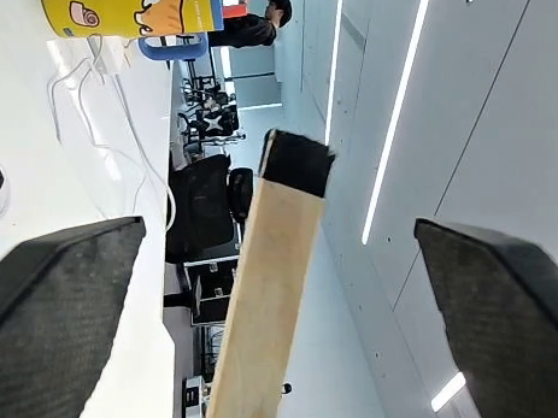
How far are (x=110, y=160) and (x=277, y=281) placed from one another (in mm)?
568

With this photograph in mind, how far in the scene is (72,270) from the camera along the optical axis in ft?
0.217

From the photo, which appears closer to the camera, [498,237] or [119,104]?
[498,237]

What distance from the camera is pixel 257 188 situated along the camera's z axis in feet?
0.302

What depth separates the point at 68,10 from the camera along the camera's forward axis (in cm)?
43.6

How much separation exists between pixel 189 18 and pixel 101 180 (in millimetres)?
259

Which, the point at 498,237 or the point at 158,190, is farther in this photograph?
the point at 158,190

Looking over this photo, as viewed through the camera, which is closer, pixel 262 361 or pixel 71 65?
pixel 262 361

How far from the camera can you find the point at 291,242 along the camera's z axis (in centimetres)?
9.4

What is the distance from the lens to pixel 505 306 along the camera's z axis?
0.199ft

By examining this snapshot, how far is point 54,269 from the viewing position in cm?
6.1

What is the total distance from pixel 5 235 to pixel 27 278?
304 millimetres

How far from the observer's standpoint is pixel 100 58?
23.09 inches

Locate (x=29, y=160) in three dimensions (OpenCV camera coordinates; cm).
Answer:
(-24.1, -4.7, 35.1)

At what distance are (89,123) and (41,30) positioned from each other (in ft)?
0.420

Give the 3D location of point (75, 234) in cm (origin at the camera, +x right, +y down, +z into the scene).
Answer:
(-4.0, 0.5, 7.2)

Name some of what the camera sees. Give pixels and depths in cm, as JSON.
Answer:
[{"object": "black-capped pale wooden bar", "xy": [260, 296], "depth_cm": 9.4}]

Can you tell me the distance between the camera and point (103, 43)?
0.575 m
